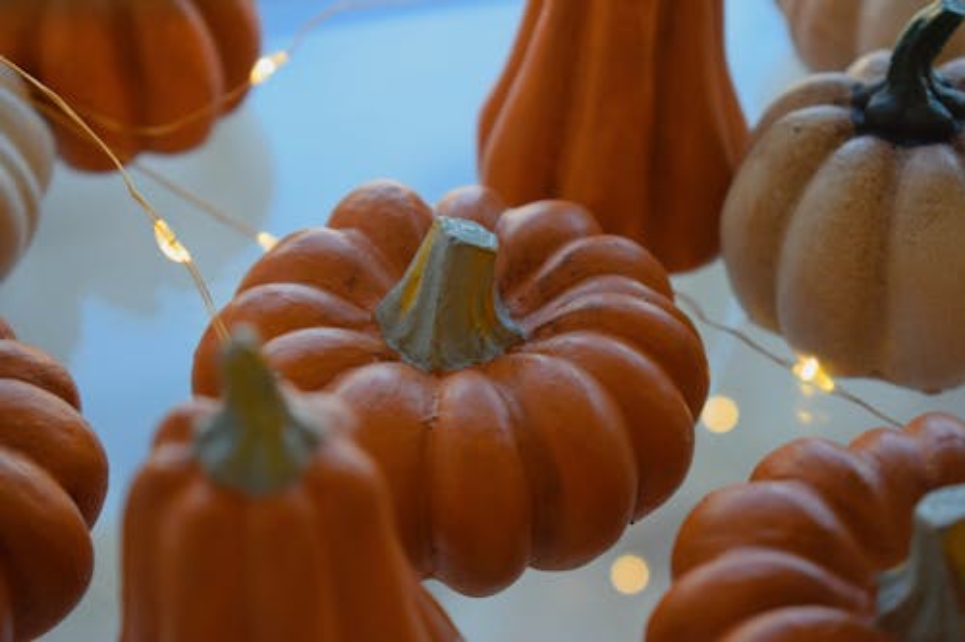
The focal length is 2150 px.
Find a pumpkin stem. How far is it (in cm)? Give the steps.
Location: (253, 427)
Opposite edges: (238, 332), (263, 494)
Size in pixels = √((263 - 238)² + (494 - 332)²) = 164 px
True size ≈ 1.7 cm
Depth = focal length × true size / size in pixels = 2150 × 1.7 / 164 = 22.3 cm
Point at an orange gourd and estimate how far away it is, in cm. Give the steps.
Location: (487, 371)
Opposite edges: (271, 251), (676, 482)
Size in pixels = √((676 - 271)² + (482 - 251)²) = 466 px
True size ≈ 6.4 cm
Depth = focal length × true size / size in pixels = 2150 × 6.4 / 466 = 29.5 cm
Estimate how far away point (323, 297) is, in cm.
30.4
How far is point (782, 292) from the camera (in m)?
0.330
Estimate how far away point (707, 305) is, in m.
0.371
